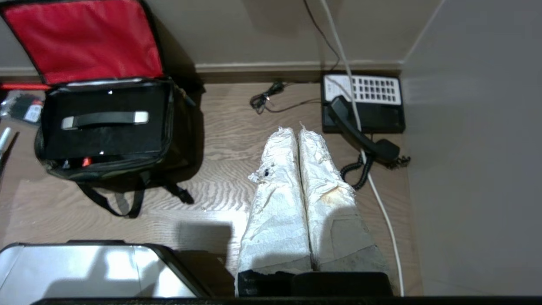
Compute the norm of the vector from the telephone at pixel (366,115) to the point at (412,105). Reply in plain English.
~11.2cm

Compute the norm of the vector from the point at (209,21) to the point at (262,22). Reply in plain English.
~11.8cm

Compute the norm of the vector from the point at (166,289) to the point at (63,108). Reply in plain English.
~51.9cm

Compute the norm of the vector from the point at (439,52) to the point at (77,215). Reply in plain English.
~94.8cm

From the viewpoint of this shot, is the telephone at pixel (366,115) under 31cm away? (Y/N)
N

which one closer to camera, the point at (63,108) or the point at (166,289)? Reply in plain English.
The point at (166,289) is in front.

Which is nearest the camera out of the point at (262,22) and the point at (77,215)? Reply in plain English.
The point at (262,22).

